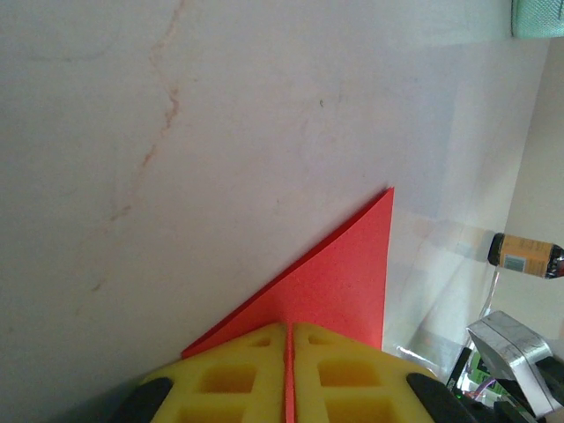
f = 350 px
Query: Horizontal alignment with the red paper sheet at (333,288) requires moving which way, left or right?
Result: right
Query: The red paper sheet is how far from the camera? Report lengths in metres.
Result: 0.115 m
